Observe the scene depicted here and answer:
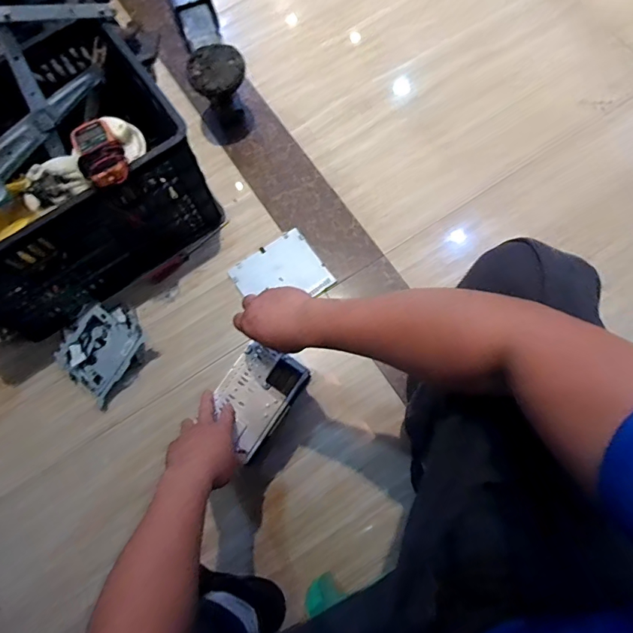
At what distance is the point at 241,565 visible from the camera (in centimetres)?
75.0

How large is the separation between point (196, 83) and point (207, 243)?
340 mm

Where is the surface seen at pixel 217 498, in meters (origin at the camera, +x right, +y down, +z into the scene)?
(-0.179, 0.330, 0.788)

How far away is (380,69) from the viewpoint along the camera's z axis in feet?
3.55

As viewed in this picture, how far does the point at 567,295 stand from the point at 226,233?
28.95 inches

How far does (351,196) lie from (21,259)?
0.65 metres

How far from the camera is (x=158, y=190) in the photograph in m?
0.80

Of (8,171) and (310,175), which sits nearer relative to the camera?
(8,171)

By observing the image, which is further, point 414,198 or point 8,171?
point 414,198

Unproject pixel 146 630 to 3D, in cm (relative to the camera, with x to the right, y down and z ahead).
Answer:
(-12.6, 23.4, 32.5)

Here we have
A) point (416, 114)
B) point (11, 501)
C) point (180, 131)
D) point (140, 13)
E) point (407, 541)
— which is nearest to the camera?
point (407, 541)

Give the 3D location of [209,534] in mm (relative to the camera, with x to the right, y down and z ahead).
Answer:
(-189, 383, 767)

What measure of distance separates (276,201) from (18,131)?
1.603ft

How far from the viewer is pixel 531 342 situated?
0.33 metres

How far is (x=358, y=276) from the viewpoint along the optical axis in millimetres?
907

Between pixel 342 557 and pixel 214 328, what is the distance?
1.634ft

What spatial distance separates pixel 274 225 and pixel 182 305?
26.4 cm

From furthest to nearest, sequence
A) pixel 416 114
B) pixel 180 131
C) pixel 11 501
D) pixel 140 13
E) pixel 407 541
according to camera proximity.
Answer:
pixel 140 13
pixel 416 114
pixel 11 501
pixel 180 131
pixel 407 541

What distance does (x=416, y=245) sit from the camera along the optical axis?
0.94 meters

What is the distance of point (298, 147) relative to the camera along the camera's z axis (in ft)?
3.34

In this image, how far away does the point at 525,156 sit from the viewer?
3.342 ft

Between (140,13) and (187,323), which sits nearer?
(187,323)

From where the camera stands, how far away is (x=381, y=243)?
939 millimetres
